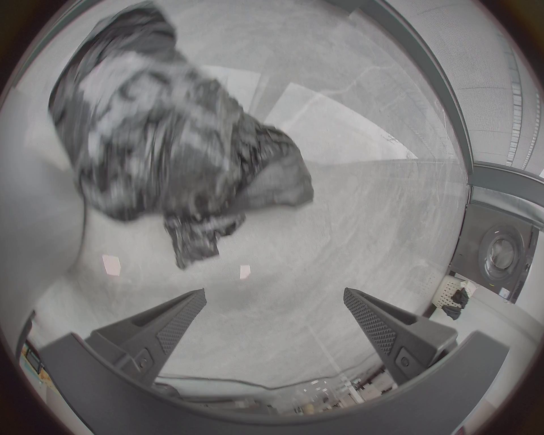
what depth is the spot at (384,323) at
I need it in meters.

The camera is 0.048 meters from the spot at (384,323).

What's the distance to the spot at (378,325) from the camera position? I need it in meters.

Maybe 0.051 meters.

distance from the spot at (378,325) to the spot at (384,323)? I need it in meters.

Estimated: 0.005 meters.

